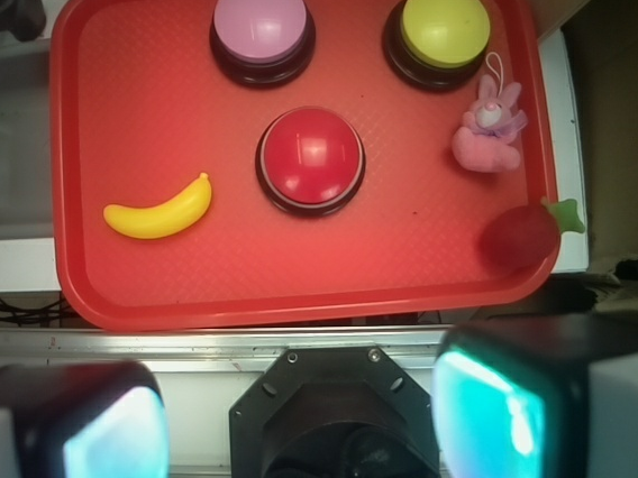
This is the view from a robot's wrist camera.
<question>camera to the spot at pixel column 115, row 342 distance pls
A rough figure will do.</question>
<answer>~28cm</answer>
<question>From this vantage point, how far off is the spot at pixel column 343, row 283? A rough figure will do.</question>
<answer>~30cm</answer>
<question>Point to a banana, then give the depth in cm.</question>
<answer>column 161, row 211, 27cm</answer>
